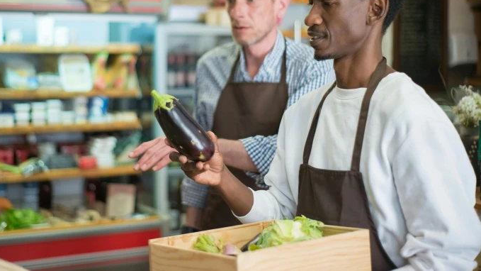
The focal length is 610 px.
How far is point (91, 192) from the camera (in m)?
4.734
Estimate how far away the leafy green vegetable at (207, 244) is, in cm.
144.7
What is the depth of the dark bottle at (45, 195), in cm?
459.0
